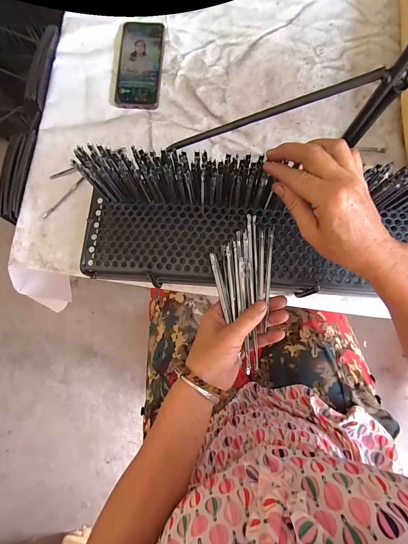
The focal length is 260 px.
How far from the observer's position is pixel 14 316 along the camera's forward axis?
3.309 ft

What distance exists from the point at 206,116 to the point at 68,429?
1.090 meters

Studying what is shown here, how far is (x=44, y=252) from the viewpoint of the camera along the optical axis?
418 millimetres

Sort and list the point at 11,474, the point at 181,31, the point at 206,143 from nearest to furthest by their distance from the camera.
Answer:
the point at 206,143
the point at 181,31
the point at 11,474

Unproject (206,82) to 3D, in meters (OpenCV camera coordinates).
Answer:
(0.004, -0.332, 0.463)

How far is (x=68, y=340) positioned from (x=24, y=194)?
69.2 cm

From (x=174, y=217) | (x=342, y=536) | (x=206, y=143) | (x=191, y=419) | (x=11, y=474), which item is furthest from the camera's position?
(x=11, y=474)

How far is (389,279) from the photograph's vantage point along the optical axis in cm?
23.0

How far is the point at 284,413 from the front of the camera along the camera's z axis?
40.8 centimetres

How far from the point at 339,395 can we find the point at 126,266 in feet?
1.216

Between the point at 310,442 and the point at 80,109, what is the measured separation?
0.632 meters

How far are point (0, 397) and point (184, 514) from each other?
3.431 ft

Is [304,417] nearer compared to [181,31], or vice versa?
[304,417]

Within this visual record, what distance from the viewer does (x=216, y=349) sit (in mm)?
275

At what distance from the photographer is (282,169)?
25.6 cm

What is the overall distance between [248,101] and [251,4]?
21.3cm

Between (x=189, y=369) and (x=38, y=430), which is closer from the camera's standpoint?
(x=189, y=369)

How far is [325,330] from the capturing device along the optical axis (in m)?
0.440

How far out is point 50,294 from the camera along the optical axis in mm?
544

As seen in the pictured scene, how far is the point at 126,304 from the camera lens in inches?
40.03

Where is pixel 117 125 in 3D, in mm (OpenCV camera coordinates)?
(-149, -251, 453)

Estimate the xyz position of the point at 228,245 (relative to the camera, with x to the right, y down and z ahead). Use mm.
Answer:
(31, -32, 328)

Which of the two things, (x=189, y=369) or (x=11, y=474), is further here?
(x=11, y=474)
